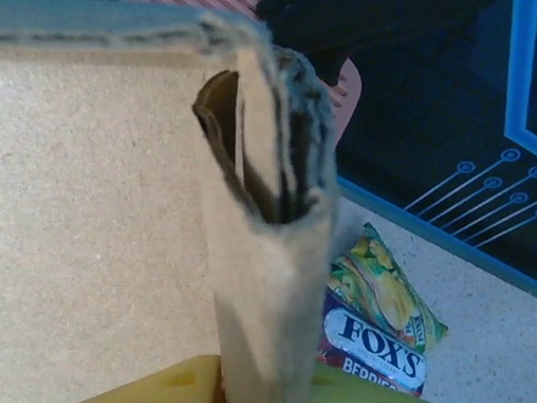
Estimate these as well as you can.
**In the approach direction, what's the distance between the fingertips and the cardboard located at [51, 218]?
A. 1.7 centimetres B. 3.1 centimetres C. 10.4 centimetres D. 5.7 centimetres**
B. 3.1 centimetres

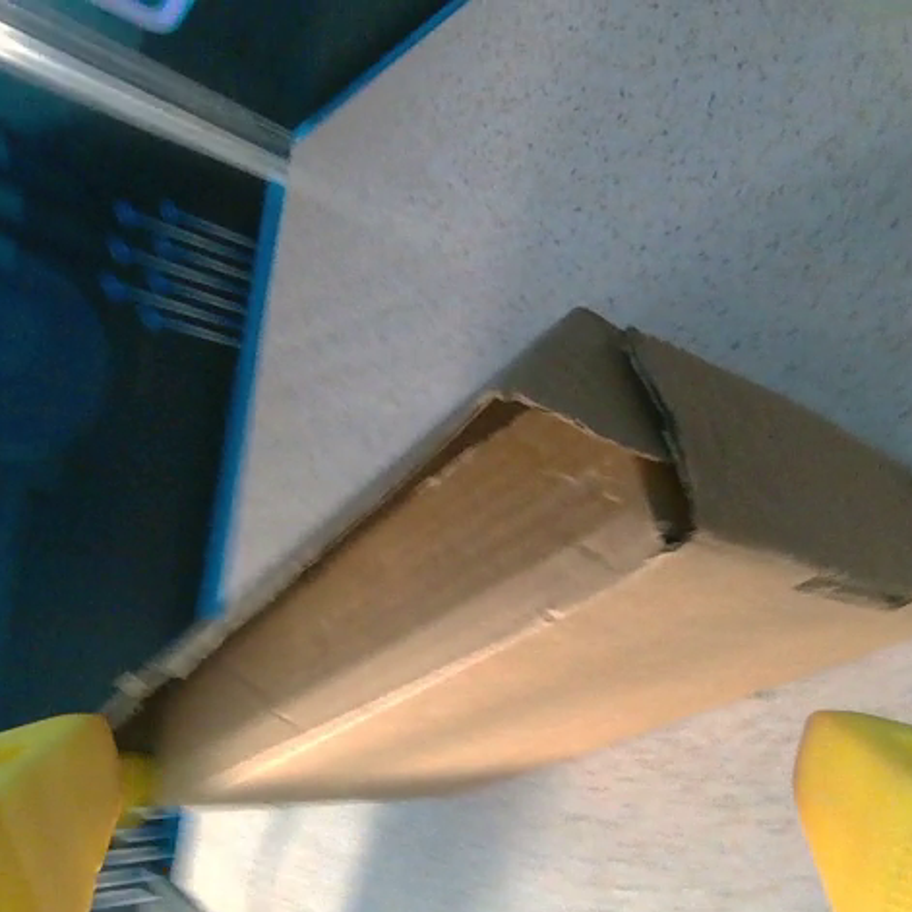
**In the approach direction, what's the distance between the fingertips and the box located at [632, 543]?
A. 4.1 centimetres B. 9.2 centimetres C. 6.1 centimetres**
C. 6.1 centimetres

